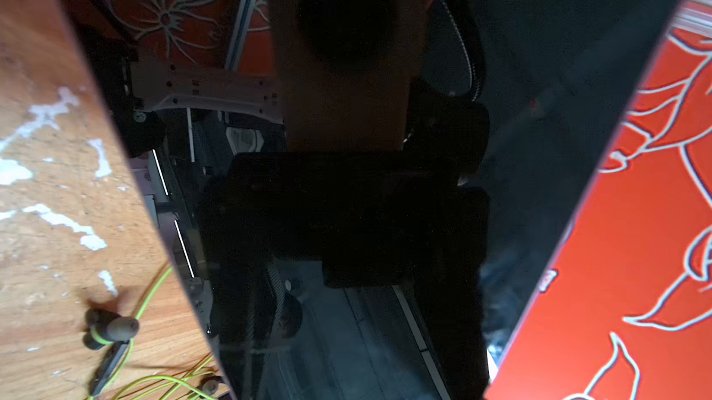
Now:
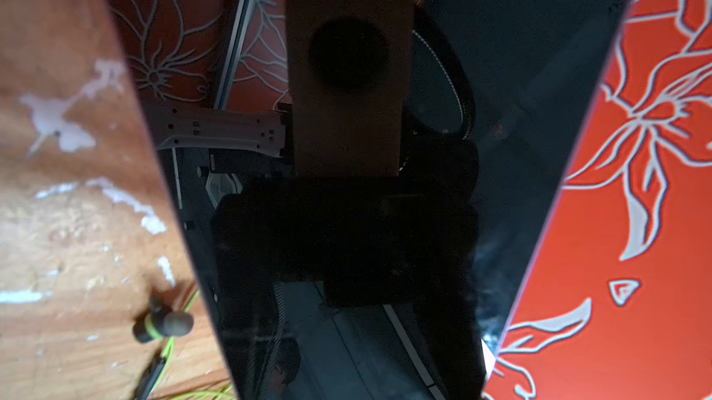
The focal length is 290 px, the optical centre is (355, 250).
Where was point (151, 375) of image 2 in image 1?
[101, 378]
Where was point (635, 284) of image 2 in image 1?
[554, 274]
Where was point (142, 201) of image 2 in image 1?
[81, 223]
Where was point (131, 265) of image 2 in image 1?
[71, 280]
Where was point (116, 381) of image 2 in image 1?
[59, 387]
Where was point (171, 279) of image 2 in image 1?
[113, 290]
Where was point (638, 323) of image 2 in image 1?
[555, 306]
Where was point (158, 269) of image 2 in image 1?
[100, 281]
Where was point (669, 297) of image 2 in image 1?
[578, 284]
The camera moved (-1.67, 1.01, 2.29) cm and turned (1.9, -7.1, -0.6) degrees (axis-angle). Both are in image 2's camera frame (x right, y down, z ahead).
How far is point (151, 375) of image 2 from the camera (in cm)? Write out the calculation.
Same point in image 1: (101, 378)
Lens distortion: small
Corrected for the turn = (101, 378) rotated by (-1.9, 7.1, 0.6) degrees = (154, 375)
Disparity in x = 154 - 151 = 3 px, too small to triangulate
Depth by eye ≈ 15.5 cm
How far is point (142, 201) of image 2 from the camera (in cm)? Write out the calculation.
Same point in image 1: (81, 223)
Lens distortion: small
Corrected for the turn = (81, 223) rotated by (-1.9, 7.1, 0.6) degrees = (143, 232)
Disparity in y = 232 - 201 = 31 px
Pixels from centre = 232 - 250 = -18 px
Depth = (focal length * move down - pixels from centre * move ahead) / disparity = (290 * 1.01 - (-18) * 2.29) / 31 = (292.9 - (-41.22)) / 31 = 334.12 / 31 = 10.8 cm
